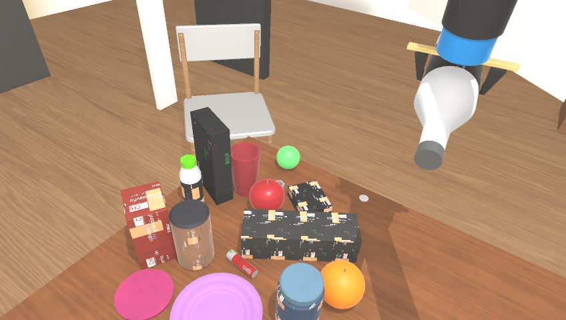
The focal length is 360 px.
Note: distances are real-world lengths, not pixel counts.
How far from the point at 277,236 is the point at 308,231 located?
5.9cm

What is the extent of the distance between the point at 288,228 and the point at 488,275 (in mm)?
384

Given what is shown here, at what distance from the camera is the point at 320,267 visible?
0.673 metres

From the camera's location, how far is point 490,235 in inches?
76.52

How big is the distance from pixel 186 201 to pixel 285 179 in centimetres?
29.5

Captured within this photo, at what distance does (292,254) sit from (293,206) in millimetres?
142

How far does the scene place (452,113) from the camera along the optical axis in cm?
44.0

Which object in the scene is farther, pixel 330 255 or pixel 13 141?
pixel 13 141

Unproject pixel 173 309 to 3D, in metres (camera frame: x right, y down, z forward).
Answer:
(-0.175, 0.239, 0.579)

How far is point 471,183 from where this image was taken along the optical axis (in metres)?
2.266

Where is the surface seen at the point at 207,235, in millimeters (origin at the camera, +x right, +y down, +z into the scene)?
(-128, 128, 618)

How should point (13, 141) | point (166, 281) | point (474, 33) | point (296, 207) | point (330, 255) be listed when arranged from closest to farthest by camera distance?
point (474, 33) → point (166, 281) → point (330, 255) → point (296, 207) → point (13, 141)

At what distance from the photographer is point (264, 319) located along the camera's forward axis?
1.941 ft

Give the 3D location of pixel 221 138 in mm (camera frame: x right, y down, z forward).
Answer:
(-117, -41, 686)

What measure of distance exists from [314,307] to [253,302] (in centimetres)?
12.8

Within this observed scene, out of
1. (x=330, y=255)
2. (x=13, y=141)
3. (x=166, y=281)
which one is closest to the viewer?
(x=166, y=281)

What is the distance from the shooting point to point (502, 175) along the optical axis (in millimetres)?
2348

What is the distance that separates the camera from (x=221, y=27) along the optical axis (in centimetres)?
181.9

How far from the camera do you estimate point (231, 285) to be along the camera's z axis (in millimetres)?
623

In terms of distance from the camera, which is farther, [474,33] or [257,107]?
[257,107]

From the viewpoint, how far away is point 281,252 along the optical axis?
2.191 ft

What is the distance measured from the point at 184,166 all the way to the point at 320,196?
0.288 meters

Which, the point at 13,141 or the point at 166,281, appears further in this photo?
the point at 13,141
